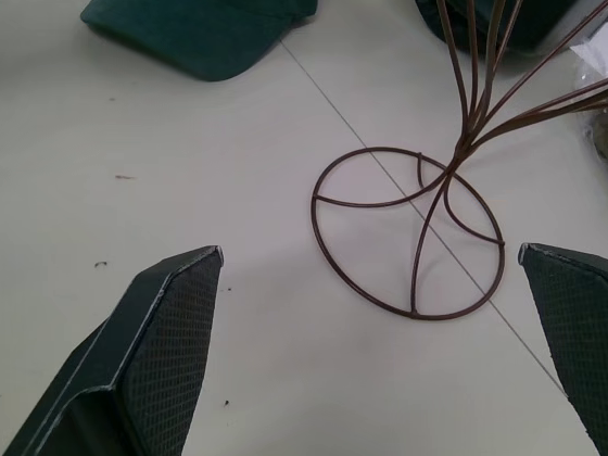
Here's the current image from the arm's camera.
Based on this photo, what's the distance between the hat stand at pixel [406, 231] and point [137, 446] in mm?
280
